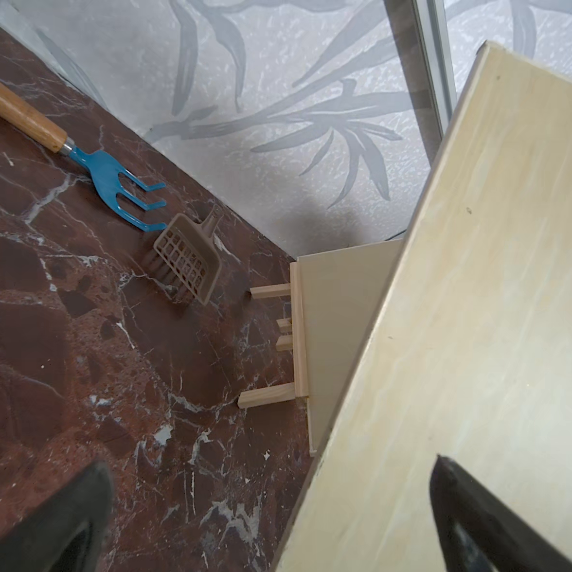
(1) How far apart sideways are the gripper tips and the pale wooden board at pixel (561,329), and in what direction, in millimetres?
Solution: right: 143 millimetres
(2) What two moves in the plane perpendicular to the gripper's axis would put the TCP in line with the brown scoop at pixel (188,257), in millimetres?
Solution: left: 104 millimetres, down: 69 millimetres
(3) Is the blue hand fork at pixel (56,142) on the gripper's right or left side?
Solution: left
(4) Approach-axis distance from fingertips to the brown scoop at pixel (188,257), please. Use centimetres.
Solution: 33.7 centimetres
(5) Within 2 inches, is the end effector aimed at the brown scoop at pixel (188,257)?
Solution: nope
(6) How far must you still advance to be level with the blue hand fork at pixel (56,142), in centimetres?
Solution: 26.7 centimetres
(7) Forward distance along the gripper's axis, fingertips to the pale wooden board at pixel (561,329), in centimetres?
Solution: 7.2 centimetres
